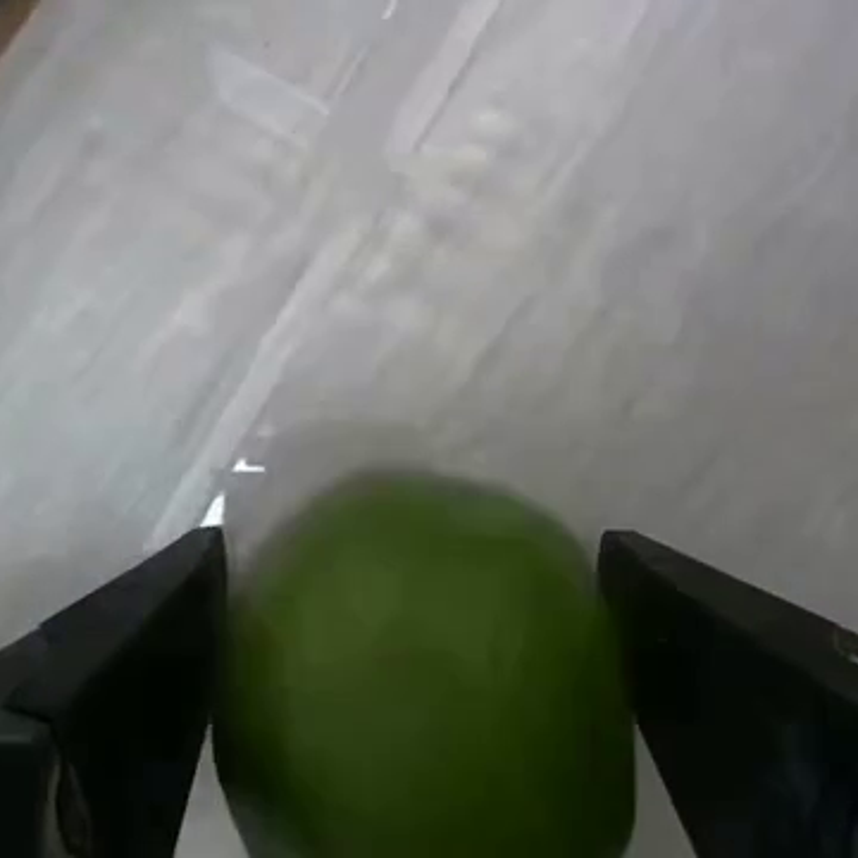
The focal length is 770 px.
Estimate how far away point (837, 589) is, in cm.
11.1
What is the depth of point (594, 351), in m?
0.112
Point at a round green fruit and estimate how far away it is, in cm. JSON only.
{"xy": [427, 656], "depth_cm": 8.2}
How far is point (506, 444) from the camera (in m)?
0.111
